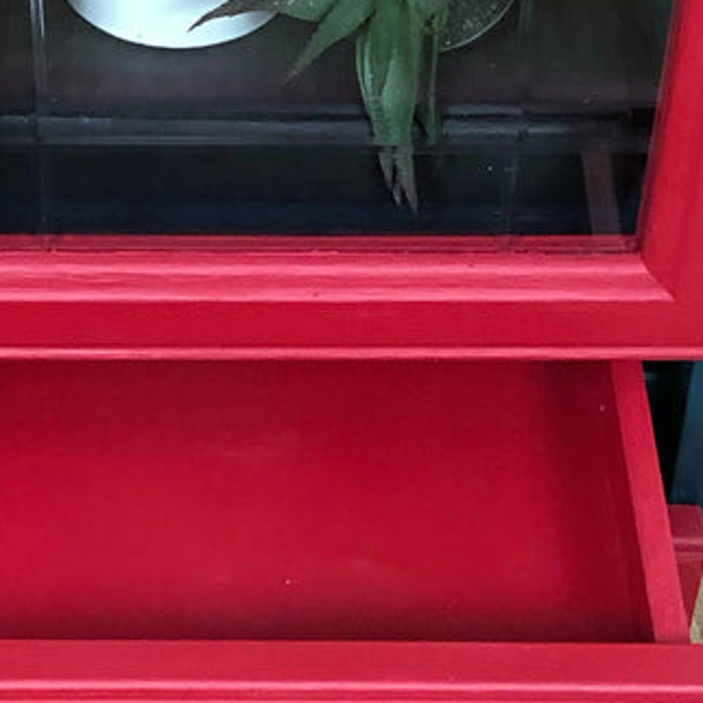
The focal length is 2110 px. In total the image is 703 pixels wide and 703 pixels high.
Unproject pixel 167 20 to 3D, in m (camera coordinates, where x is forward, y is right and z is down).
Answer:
(0.78, -0.07, -0.12)

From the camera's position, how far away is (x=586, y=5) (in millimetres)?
769

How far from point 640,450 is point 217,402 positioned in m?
0.19

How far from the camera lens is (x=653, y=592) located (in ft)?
2.66

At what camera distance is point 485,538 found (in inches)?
34.9

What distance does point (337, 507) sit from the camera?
35.3 inches

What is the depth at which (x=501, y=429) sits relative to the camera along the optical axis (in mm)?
931

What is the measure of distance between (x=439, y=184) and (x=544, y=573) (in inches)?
7.2

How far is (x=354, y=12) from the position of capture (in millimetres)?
761

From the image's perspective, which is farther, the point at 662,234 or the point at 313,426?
the point at 313,426

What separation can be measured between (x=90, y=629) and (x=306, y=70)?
0.80 ft

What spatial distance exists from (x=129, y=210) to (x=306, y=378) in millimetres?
191

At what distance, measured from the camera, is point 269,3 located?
2.51 ft

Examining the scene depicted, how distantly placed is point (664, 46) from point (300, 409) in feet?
0.90

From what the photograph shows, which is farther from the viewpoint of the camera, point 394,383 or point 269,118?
point 394,383

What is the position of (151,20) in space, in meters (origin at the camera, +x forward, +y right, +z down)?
(0.78, -0.07, -0.12)

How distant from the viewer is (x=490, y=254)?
78 cm

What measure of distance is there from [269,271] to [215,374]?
187 mm

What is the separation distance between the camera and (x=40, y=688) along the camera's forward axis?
74cm

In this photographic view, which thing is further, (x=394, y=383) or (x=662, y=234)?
(x=394, y=383)

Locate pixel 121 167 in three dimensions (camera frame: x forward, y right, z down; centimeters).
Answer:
(79, -9, -7)
